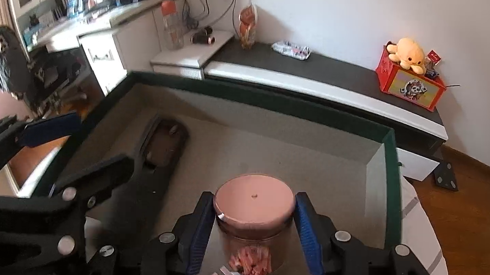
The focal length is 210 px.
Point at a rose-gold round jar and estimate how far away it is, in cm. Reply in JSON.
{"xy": [253, 206], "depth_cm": 9.3}
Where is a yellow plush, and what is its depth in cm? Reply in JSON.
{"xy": [406, 52], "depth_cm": 65.3}
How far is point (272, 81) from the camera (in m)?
0.811
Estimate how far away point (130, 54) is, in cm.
75.8
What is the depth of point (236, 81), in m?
0.854
